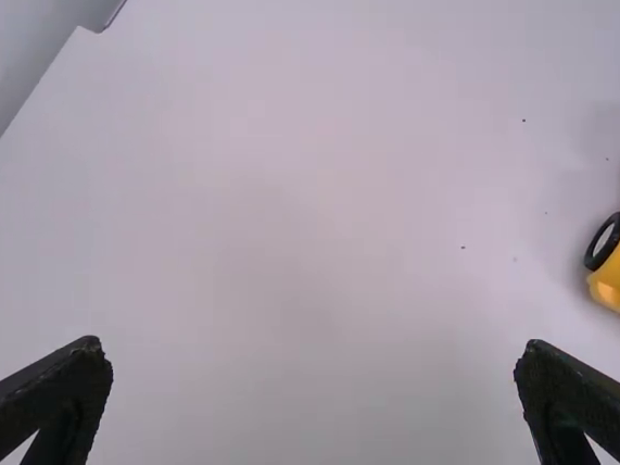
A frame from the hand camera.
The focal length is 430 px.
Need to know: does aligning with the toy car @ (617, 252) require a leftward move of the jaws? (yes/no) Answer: no
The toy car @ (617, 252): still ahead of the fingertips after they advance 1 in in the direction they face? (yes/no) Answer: yes
